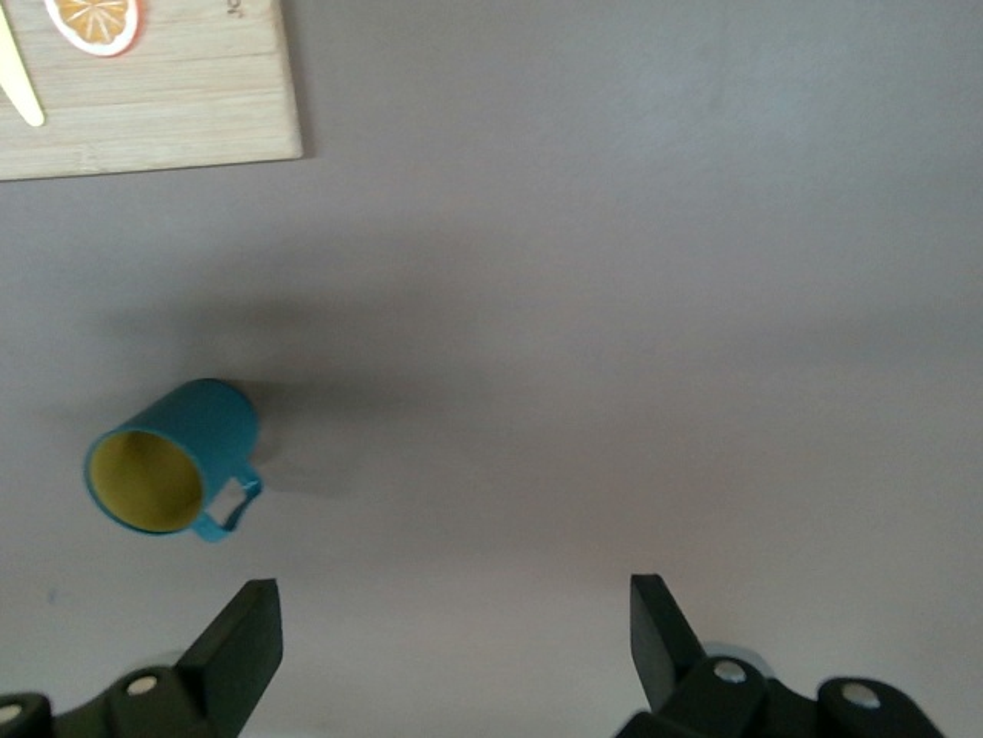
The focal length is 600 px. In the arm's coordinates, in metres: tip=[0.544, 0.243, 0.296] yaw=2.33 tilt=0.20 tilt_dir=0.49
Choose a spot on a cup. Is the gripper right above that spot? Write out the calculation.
Cup: pixel (168, 458)
Going straight down, the gripper lands at: (498, 330)
Offset right in the picture ~ -0.258 m
Offset up in the picture ~ -0.098 m
Picture right, in the arm's axes = (cos(yaw), sin(yaw)) = (cos(2.33), sin(2.33)) = (-0.688, 0.725)
Picture up, in the arm's axes = (-sin(yaw), cos(yaw)) = (-0.725, -0.688)
Move = offset right * picture right + offset up * picture up = -0.258 * (-0.688, 0.725) + (-0.098) * (-0.725, -0.688) = (0.249, -0.120) m
Goal = tip + move = (0.544, 0.243) + (0.249, -0.120) = (0.793, 0.123) m
Distance to move = sqrt(0.249**2 + (-0.120)**2) = 0.276 m
Lined up (within 0.02 m)? 0.276 >= 0.02, so no
